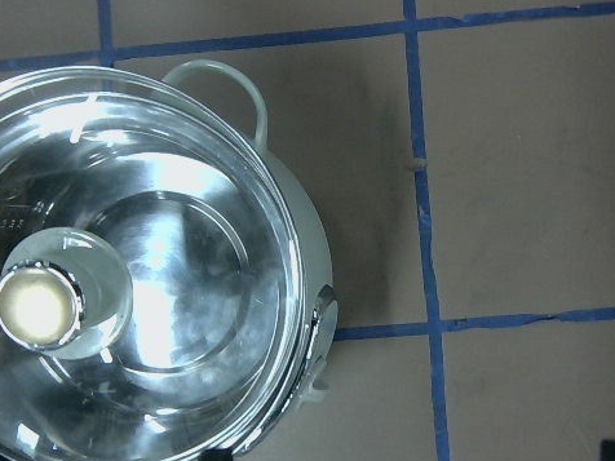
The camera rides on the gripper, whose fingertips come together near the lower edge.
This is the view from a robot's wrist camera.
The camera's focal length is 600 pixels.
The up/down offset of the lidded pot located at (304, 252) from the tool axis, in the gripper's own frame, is 1.2 inches up.
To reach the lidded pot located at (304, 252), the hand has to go left.
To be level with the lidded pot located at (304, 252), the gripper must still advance 7.7 inches.
